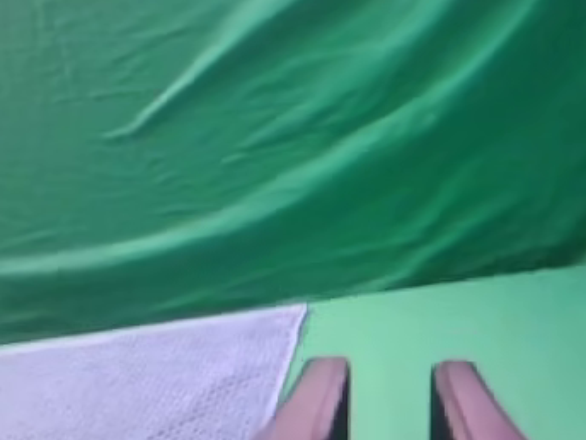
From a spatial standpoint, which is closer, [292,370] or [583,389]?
[583,389]

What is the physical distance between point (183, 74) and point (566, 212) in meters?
0.36

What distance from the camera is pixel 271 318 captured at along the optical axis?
734 mm

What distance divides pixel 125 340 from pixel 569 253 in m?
0.40

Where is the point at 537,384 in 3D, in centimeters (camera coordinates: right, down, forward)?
(15.9, 10.7, 54.0)

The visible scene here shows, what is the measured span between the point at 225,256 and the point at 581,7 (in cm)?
38.7

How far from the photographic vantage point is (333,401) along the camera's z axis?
0.10m

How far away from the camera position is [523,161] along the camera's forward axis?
728 mm

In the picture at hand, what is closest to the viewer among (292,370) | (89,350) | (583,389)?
(583,389)

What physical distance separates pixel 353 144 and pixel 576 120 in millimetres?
197

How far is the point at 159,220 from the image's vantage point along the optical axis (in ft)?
2.60

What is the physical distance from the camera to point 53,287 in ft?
2.68

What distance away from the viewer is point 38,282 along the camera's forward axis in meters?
0.82

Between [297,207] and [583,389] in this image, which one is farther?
[297,207]

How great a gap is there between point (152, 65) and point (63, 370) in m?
0.27

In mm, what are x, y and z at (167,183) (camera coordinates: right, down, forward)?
(-113, -34, 780)

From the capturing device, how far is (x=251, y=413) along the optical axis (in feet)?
1.91

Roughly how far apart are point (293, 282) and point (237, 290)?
53mm

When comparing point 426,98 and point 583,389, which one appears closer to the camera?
point 583,389

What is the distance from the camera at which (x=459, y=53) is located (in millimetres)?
716

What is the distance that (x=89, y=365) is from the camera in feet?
2.35

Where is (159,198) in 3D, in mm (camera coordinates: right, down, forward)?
(-121, -20, 784)

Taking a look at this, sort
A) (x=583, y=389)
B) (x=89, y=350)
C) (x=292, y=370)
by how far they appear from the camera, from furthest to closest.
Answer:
(x=89, y=350), (x=292, y=370), (x=583, y=389)
